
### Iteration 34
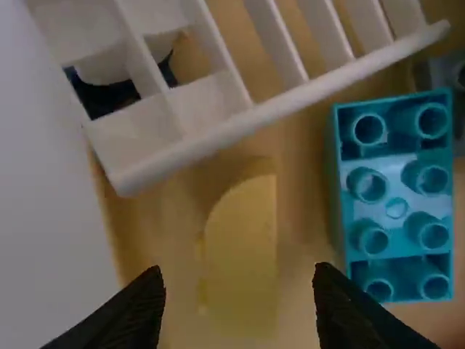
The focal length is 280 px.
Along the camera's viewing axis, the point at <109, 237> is 4.4 inches out.
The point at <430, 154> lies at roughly 3.2 inches from the camera.
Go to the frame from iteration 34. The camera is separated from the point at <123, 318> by 2.5 inches.

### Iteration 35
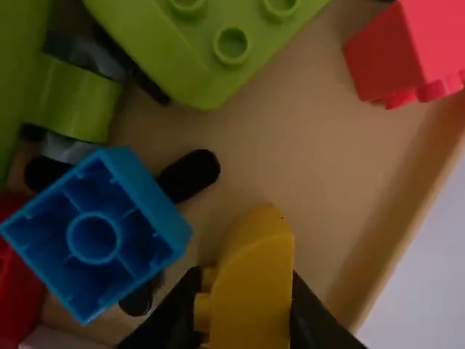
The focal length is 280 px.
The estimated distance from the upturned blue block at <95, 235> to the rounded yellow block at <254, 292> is 1.7 inches.
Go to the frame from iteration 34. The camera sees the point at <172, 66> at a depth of 4.1 inches.
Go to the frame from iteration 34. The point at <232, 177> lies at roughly 4.3 inches from the camera.
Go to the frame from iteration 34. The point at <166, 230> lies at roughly 4.6 inches from the camera.
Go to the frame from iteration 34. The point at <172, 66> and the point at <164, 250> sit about 2.9 inches from each other.
